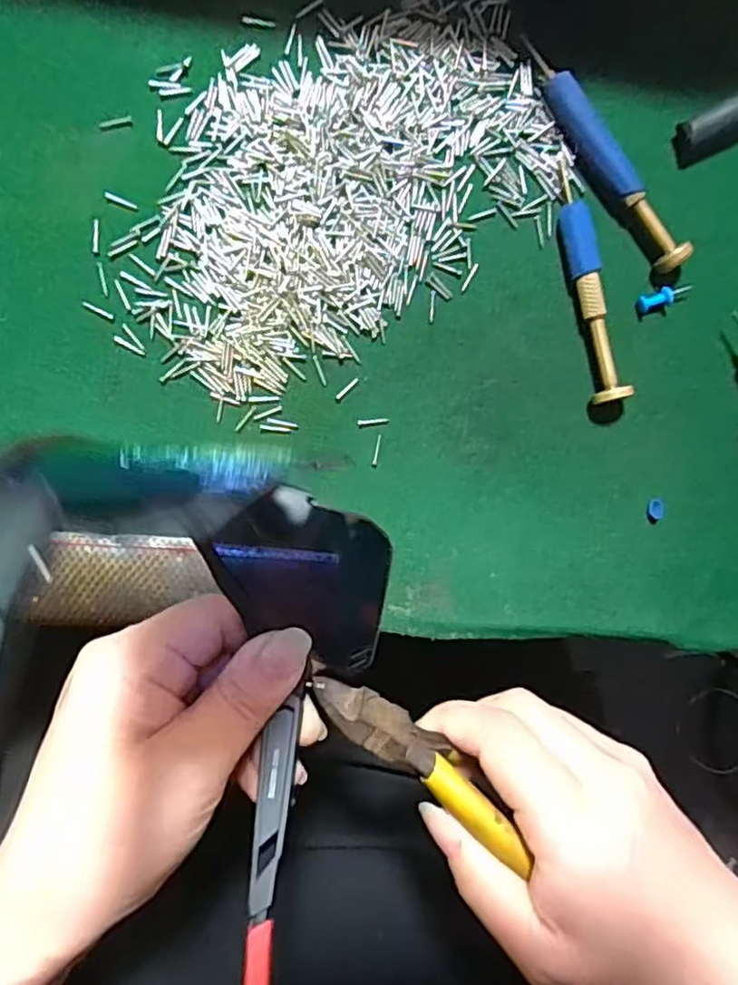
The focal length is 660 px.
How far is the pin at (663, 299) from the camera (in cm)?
26.7
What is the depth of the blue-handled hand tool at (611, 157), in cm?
25.8
